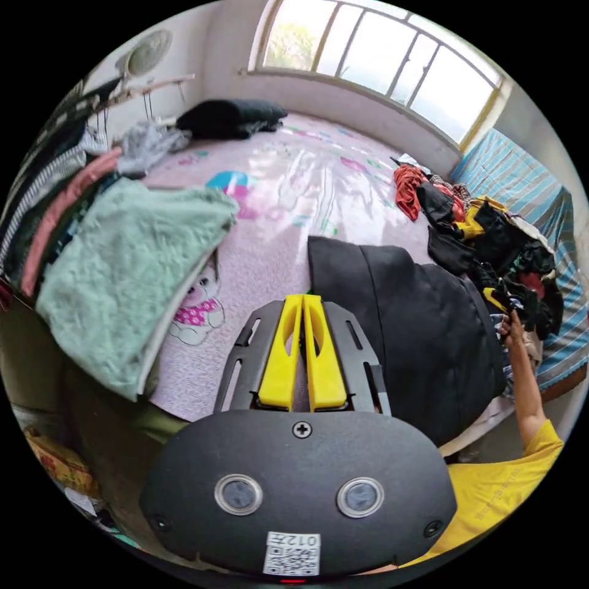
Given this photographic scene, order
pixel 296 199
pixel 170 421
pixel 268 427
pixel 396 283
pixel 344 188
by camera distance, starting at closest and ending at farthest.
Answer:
pixel 268 427, pixel 170 421, pixel 396 283, pixel 296 199, pixel 344 188

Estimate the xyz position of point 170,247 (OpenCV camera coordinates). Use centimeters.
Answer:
(-22.4, -9.4, 25.5)

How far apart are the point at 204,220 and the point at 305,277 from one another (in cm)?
23.7

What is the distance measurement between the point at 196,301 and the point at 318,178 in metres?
0.60

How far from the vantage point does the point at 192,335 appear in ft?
0.89

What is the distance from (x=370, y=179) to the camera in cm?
70.0

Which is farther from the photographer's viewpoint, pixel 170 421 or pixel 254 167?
pixel 254 167

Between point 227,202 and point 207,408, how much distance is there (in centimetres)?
42.7

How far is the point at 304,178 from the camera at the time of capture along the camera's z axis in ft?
1.80

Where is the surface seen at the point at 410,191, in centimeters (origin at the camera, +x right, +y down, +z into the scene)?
(57.5, -54.4, 65.1)

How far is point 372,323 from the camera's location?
0.28m

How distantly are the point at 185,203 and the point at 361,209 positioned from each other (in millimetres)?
534

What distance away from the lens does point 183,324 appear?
27.4 cm

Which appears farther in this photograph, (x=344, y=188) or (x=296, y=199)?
(x=344, y=188)

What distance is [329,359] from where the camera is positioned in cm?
7.8

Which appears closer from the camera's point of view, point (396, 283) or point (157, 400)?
point (157, 400)

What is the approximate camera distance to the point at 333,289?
29.3cm

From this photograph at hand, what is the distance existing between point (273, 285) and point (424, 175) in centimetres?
183.7

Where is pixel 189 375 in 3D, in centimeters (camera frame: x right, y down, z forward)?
(-17.8, 12.7, 24.3)

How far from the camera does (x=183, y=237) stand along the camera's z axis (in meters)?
0.27

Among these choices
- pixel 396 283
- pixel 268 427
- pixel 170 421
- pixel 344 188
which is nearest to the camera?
pixel 268 427

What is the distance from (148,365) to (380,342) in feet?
1.24

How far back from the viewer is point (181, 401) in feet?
0.72
